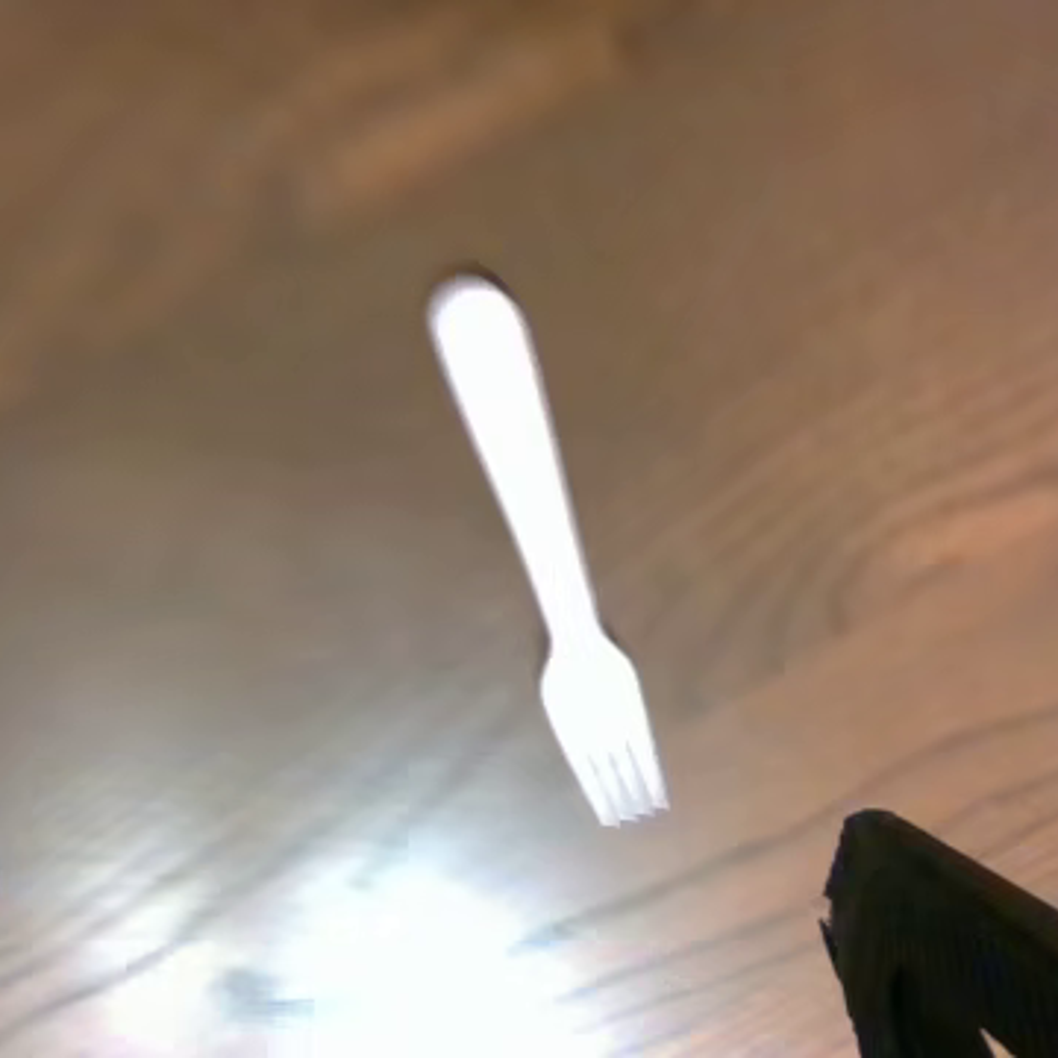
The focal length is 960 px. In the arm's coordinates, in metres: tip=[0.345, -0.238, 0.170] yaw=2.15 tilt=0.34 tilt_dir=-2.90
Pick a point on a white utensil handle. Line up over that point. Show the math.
White utensil handle: at (483, 342)
Going straight down, the gripper lands at: (327, 579)
Gap right in the image ~ 0.043 m
Gap up in the image ~ 0.067 m
Image right, in the arm's axes = (cos(yaw), sin(yaw)) = (cos(2.15), sin(2.15)) = (-0.547, 0.837)
Image up, in the arm's axes = (-sin(yaw), cos(yaw)) = (-0.837, -0.547)
Move = gap right * image right + gap up * image up = 0.043 * (-0.547, 0.837) + 0.067 * (-0.837, -0.547) = (-0.080, -0.001) m
Target = tip + move = (0.345, -0.238) + (-0.080, -0.001) = (0.265, -0.239) m
Length of the move = sqrt((-0.080)**2 + (-0.001)**2) = 0.080 m
Lined up before moving (within 0.02 m)? 0.080 >= 0.02, so no
